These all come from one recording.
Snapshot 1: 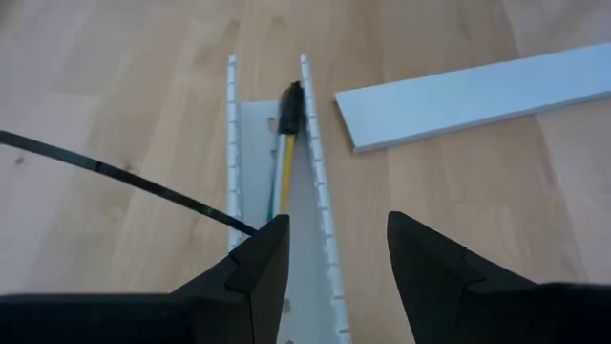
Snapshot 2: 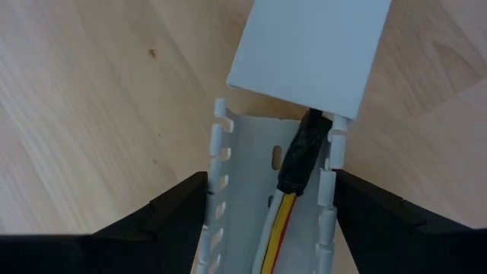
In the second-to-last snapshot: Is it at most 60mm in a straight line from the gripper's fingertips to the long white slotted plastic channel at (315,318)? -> no
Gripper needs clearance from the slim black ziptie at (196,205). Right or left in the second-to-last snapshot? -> right
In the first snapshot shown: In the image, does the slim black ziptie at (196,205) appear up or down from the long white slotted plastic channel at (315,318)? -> up
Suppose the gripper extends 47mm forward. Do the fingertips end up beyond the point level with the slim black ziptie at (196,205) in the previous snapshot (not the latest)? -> yes
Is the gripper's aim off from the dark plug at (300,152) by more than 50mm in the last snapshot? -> no
